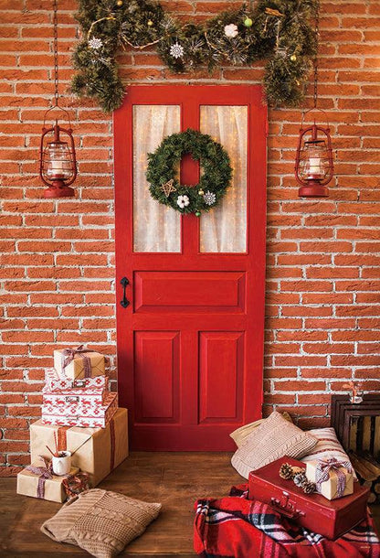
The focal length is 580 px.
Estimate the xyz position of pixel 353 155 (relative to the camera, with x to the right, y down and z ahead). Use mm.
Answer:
(994, -754, 3521)

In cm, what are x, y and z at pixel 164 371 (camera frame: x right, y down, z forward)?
(-16, 59, 366)

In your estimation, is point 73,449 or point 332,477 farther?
point 73,449

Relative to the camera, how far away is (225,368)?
3.65 meters

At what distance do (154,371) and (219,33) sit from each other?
206cm

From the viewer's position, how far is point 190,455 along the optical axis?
3645 millimetres

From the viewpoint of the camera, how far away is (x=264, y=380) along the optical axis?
12.1ft

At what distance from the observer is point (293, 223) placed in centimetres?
357

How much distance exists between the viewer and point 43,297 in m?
3.61

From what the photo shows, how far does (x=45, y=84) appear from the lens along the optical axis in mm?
3453

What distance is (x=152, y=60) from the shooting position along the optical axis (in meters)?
3.43

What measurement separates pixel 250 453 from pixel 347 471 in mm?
750

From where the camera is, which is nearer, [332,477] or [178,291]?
[332,477]

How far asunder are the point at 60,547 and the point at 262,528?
93 cm

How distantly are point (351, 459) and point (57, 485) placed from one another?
1672 millimetres

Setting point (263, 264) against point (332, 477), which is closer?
point (332, 477)

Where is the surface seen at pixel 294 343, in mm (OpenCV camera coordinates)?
(662, 408, 3656)

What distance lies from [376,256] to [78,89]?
81.8 inches

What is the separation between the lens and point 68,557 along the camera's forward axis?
8.55 feet

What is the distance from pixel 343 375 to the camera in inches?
145

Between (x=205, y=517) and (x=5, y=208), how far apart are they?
6.99 feet
